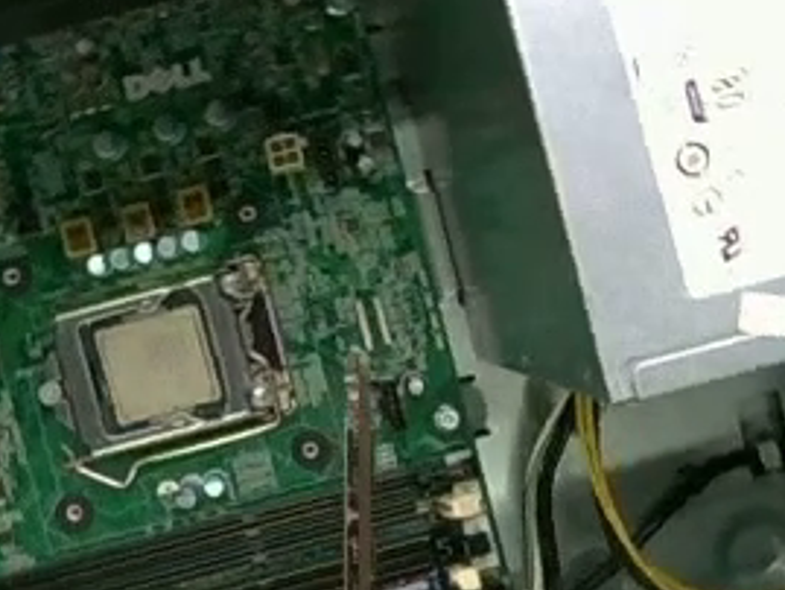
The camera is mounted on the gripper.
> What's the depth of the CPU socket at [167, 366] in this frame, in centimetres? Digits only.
35.1
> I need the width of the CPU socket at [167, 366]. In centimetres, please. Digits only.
4.7
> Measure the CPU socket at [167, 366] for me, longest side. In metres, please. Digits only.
0.066
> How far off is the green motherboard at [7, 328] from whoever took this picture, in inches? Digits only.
14.0
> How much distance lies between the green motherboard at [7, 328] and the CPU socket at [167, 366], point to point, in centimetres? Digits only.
5.2
